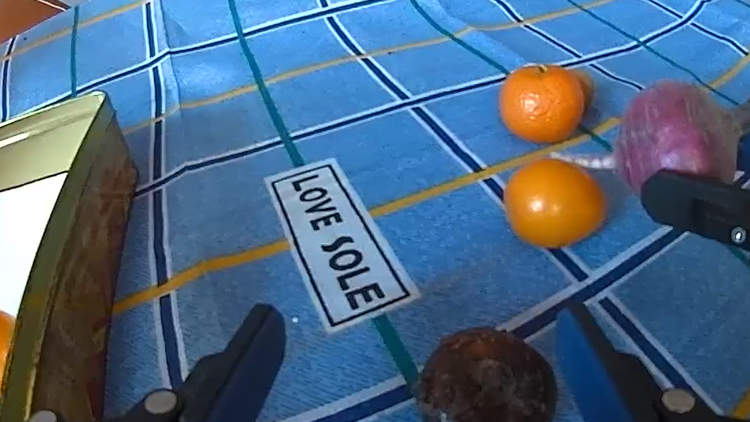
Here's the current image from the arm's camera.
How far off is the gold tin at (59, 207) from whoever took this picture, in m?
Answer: It's roughly 0.127 m from the lens.
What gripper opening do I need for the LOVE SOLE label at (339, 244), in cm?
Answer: Approximately 3.6 cm.
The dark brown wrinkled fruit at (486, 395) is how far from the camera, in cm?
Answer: Around 10.6 cm.
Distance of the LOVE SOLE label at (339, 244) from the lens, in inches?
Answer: Maybe 7.1 in.
